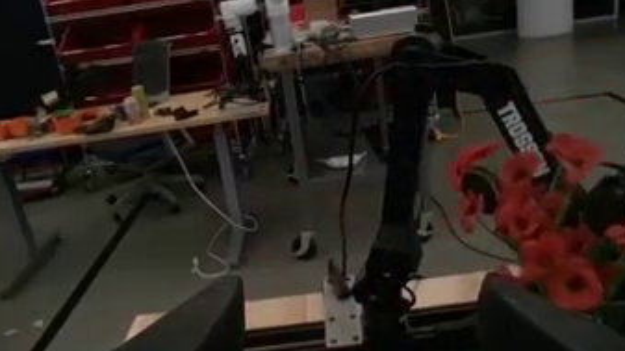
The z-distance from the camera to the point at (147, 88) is 353.3 centimetres.
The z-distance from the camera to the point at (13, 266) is 347.1 centimetres.
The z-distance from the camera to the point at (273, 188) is 413.0 centimetres.
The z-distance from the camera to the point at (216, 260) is 318.1 centimetres.
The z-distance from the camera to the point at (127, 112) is 319.1 centimetres.
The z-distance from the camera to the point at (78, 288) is 307.7 centimetres.
